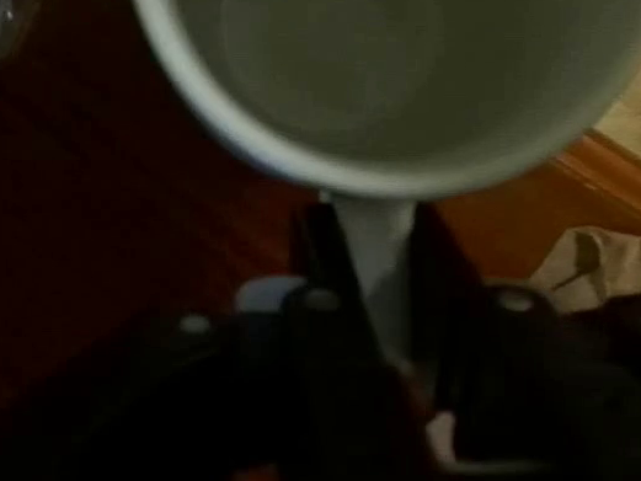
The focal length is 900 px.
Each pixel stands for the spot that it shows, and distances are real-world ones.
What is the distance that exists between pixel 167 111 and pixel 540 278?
5.07 inches

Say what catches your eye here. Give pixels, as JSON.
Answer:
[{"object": "cup", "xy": [337, 23]}]

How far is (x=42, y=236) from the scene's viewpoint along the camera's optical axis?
0.30 metres

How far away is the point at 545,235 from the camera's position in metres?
0.29

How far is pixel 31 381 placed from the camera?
0.31 metres

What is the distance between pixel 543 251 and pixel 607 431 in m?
0.20

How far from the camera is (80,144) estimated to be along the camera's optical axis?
287 mm

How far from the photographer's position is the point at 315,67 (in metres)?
0.20

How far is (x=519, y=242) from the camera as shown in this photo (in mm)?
294

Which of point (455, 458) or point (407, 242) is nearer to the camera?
point (455, 458)

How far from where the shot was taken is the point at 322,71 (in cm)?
20.1

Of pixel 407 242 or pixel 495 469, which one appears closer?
pixel 495 469

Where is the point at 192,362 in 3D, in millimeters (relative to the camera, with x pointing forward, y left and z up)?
(112, 16, -15)

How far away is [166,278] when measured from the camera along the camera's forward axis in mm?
304

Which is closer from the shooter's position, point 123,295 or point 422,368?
point 422,368

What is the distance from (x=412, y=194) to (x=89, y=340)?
19.7 cm

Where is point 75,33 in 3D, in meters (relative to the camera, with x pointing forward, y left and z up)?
(0.275, 0.077, 0.065)

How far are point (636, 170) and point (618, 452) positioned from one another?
216 millimetres
